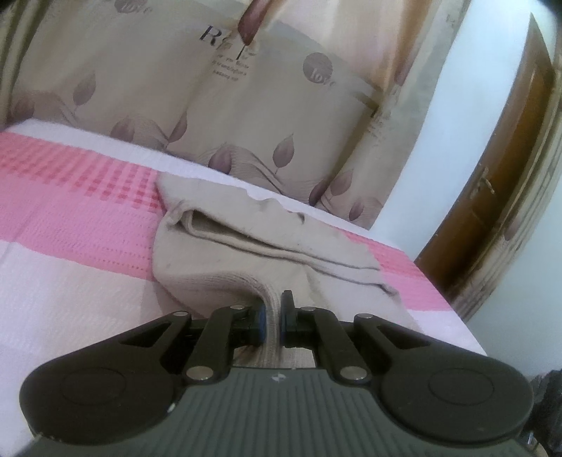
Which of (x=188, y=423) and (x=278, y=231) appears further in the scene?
(x=278, y=231)

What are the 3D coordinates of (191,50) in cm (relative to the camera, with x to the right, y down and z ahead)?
(-17.8, -37.8, 42.4)

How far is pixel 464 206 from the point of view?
0.97m

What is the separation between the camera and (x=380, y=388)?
0.05 metres

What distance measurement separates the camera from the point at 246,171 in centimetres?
62.9

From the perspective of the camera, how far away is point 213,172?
0.58m

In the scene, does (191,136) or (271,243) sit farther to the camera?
(191,136)

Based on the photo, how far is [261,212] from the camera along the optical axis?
484 millimetres

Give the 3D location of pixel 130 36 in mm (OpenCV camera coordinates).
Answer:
(-303, -404, 358)

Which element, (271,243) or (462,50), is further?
(462,50)

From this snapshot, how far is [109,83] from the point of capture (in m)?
0.41

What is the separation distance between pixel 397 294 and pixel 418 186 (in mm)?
522

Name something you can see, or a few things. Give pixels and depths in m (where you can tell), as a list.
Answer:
- white wall [453,148]: 0.775 m
- beige curtain [218,112]: 0.517 m
- brown wooden door [506,168]
- bed [70,225]: 0.232 m

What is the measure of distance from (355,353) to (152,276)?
0.24m

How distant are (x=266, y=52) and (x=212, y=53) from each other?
0.12 m

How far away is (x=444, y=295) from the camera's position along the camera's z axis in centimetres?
125.9

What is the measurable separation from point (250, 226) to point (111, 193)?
22.0 cm

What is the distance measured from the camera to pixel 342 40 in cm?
48.6
